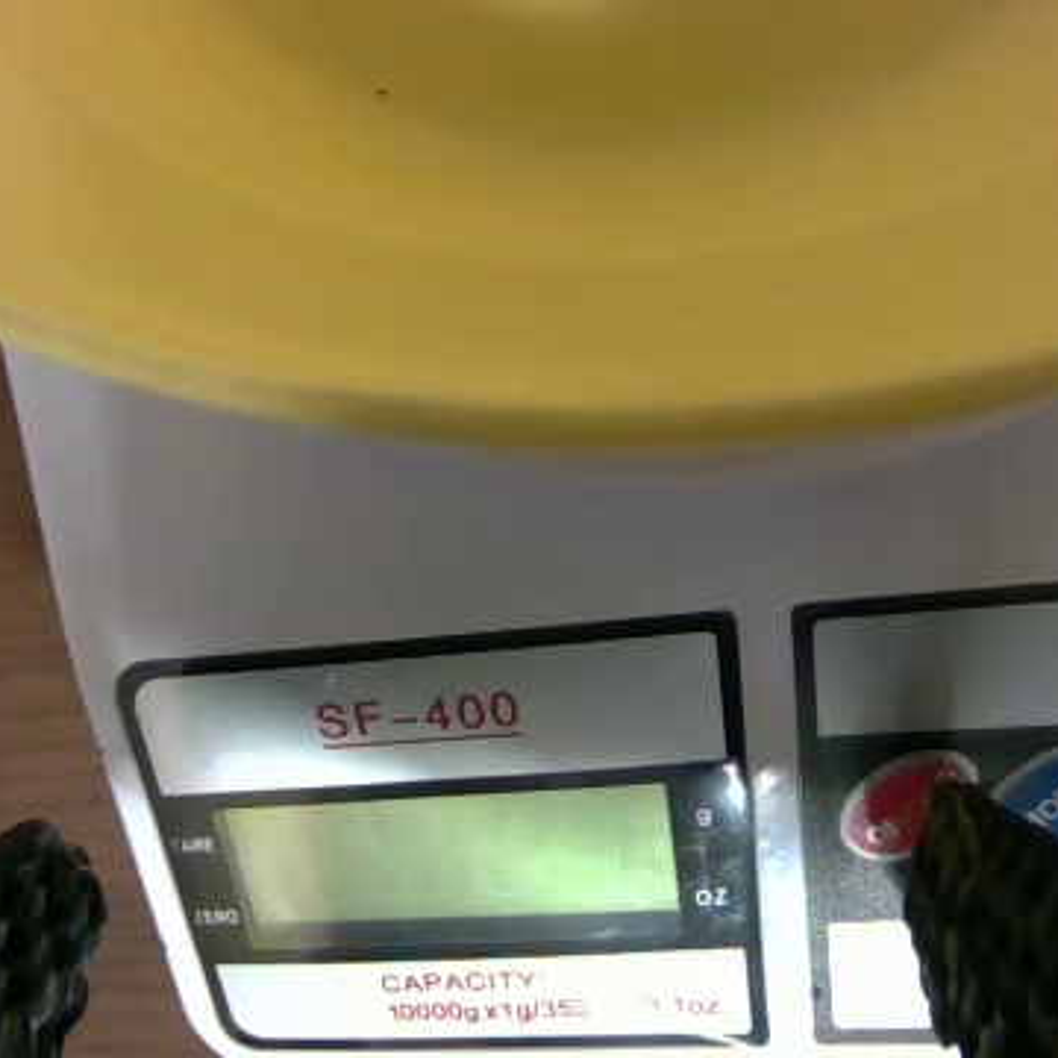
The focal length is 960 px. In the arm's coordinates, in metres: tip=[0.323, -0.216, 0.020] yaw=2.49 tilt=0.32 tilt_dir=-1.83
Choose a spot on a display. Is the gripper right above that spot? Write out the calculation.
Display: at (442, 862)
Going straight down, the gripper lands at: (498, 819)
Gap right in the image ≈ -0.007 m
Gap up in the image ≈ -0.007 m
Image right, in the arm's axes = (cos(yaw), sin(yaw)) = (cos(2.49), sin(2.49)) = (-0.795, 0.606)
Image up, in the arm's axes = (-sin(yaw), cos(yaw)) = (-0.606, -0.795)
Move = gap right · image right + gap up · image up = -0.007 · (-0.795, 0.606) + (-0.007) · (-0.606, -0.795) = (0.010, 0.001) m
Goal = tip + move = (0.323, -0.216) + (0.010, 0.001) = (0.333, -0.215) m
Distance to move = √(0.010² + 0.001²) = 0.010 m
Lined up (within 0.02 m)? 0.010 < 0.02, so yes
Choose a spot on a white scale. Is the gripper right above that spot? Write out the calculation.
White scale: at (427, 530)
Going straight down, the gripper lands at: (498, 819)
Gap right in the image ≈ -0.007 m
Gap up in the image ≈ 0.032 m
Image right, in the arm's axes = (cos(yaw), sin(yaw)) = (cos(2.49), sin(2.49)) = (-0.795, 0.606)
Image up, in the arm's axes = (-sin(yaw), cos(yaw)) = (-0.606, -0.795)
Move = gap right · image right + gap up · image up = -0.007 · (-0.795, 0.606) + 0.032 · (-0.606, -0.795) = (-0.014, -0.030) m
Goal = tip + move = (0.323, -0.216) + (-0.014, -0.030) = (0.309, -0.246) m
Distance to move = √((-0.014)² + (-0.030)²) = 0.033 m
Lined up (within 0.02 m)? 0.033 ≥ 0.02, so no
